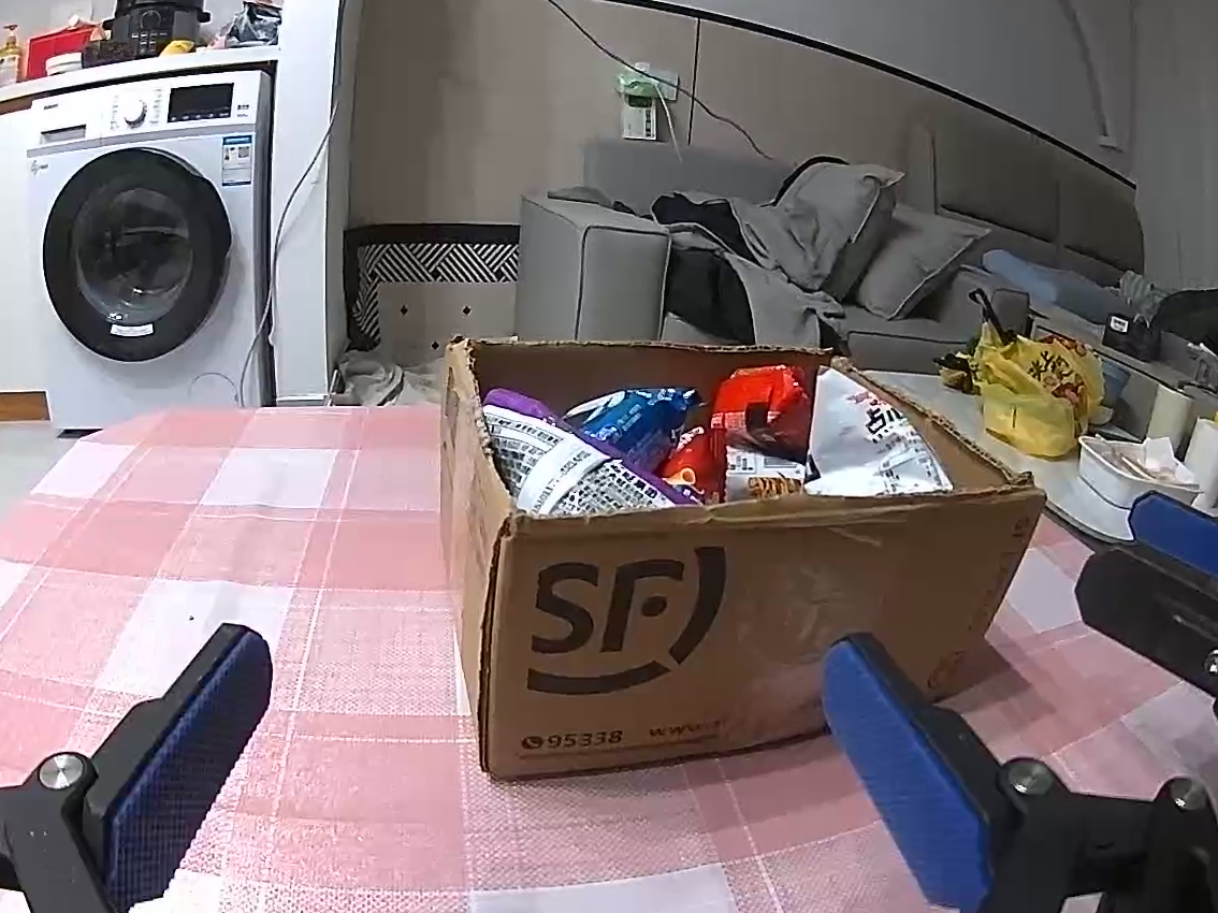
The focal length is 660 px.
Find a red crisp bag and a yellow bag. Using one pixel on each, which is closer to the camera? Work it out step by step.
Red crisp bag: pixel (764, 409), depth ≈ 30.3 cm
Yellow bag: pixel (1044, 385), depth ≈ 106.3 cm
Compare the depths: 30.3 < 106.3
Closer: red crisp bag
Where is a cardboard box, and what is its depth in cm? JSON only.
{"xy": [614, 641], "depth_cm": 20.1}
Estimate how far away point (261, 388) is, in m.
1.833
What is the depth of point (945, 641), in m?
0.249
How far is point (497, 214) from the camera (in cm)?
264.2
